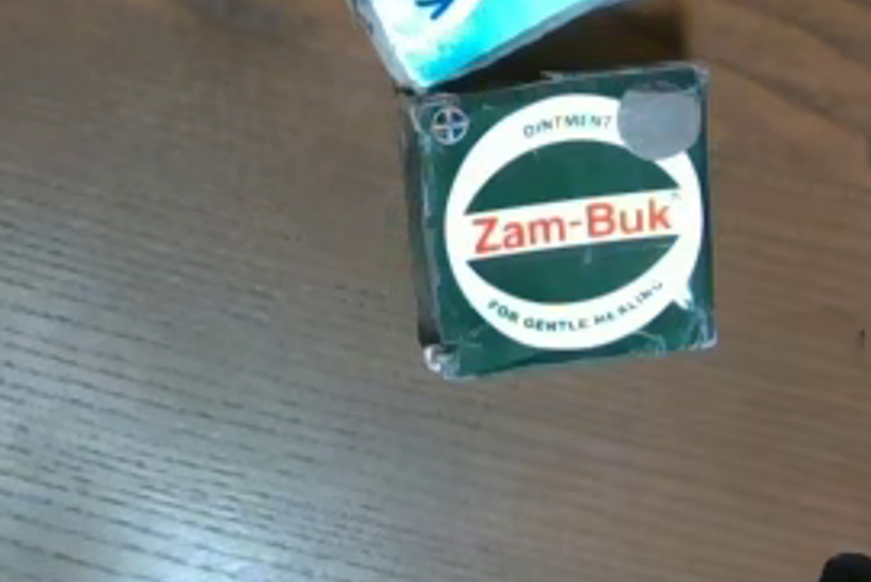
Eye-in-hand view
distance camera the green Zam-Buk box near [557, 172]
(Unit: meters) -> 0.222 m
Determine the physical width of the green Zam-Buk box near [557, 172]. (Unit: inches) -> 2.5 in
